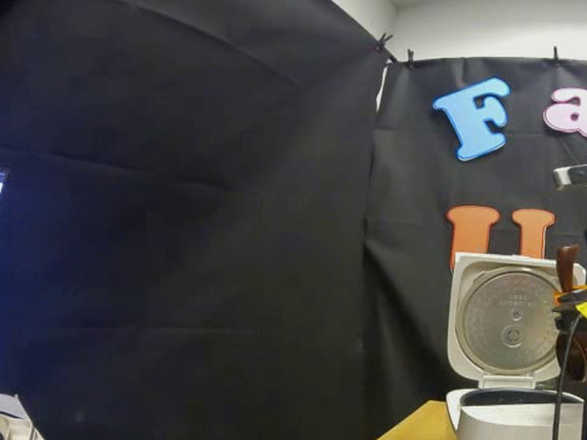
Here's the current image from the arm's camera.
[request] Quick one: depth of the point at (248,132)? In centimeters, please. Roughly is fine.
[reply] 97 centimeters from the camera.
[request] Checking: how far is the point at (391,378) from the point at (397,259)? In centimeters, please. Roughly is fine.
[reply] Straight line: 42 centimeters.
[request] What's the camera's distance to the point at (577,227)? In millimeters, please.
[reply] The depth is 878 millimeters.
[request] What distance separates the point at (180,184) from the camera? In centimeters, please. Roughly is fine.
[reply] About 84 centimeters from the camera.
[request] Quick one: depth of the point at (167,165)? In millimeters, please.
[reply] Approximately 819 millimeters.
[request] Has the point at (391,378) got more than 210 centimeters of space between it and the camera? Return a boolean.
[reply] False
